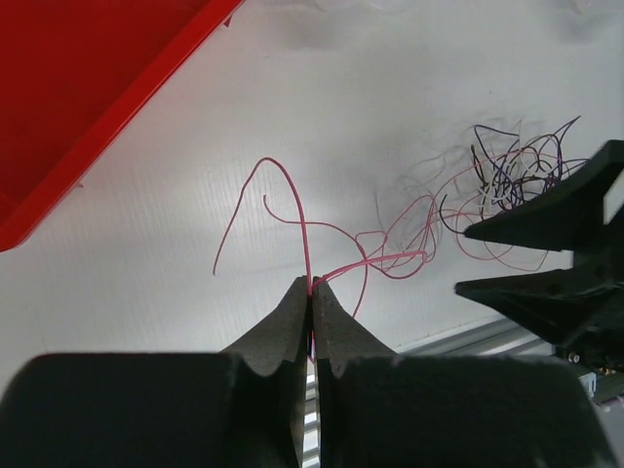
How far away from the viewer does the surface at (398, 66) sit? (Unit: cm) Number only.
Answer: 38.1
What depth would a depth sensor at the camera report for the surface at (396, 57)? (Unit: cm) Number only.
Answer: 37.9
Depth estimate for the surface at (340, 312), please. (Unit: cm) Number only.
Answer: 10.4
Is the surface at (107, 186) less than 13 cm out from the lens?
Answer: No
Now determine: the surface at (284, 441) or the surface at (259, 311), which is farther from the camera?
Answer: surface at (259, 311)
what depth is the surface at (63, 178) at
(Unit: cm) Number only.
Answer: 22.7
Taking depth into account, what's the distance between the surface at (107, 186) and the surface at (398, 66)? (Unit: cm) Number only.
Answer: 29.2
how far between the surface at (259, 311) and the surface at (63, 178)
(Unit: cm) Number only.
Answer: 19.4
